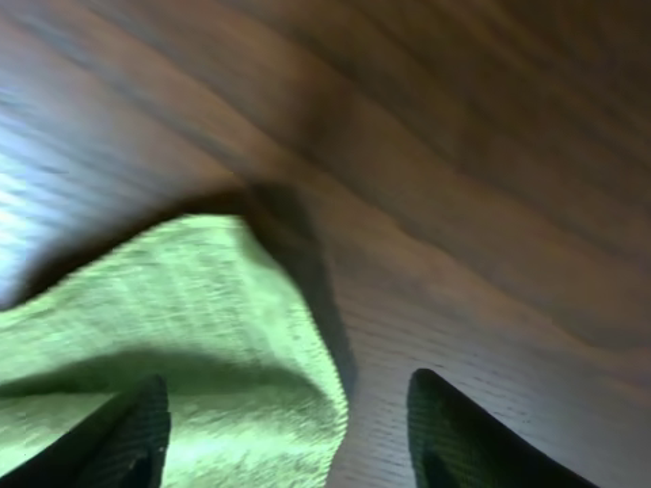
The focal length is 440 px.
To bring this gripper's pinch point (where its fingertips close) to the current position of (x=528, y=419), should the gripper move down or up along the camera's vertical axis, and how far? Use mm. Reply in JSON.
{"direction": "down", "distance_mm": 46}

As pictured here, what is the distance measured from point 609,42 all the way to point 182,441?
0.589 feet

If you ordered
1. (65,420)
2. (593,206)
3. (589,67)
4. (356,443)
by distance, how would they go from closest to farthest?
(65,420), (589,67), (593,206), (356,443)

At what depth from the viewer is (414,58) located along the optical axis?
0.411 feet

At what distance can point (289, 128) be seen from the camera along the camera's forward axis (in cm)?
12.5

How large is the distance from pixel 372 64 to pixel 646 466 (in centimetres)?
26.5

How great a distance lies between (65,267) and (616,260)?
19.7 centimetres

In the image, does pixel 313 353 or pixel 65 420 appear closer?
pixel 65 420

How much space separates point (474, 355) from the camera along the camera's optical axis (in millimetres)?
184

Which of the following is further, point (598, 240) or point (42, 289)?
point (598, 240)

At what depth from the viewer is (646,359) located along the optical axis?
210mm

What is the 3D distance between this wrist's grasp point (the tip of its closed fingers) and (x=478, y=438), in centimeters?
4.3

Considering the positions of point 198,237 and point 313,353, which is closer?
point 198,237

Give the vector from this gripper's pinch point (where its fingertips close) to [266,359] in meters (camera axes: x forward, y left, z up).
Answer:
(0.058, 0.011, -0.006)

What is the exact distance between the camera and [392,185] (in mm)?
141

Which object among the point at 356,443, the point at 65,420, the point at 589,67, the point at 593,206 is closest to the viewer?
the point at 65,420

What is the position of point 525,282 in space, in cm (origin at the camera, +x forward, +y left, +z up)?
(17.3, -7.4, -1.4)

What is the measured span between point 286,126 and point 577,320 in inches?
5.70

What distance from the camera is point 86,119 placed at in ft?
0.364

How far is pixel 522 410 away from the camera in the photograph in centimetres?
20.7

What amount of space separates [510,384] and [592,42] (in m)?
0.134

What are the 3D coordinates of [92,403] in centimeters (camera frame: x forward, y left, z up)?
(12.5, 7.0, -4.8)

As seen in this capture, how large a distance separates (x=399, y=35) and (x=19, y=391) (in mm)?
149

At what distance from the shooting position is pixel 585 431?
225mm

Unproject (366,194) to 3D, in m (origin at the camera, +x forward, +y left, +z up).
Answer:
(0.140, -0.013, 0.016)

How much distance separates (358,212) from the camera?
0.143 metres

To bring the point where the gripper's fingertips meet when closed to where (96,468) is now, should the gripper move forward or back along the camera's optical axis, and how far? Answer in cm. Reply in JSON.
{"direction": "back", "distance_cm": 3.6}
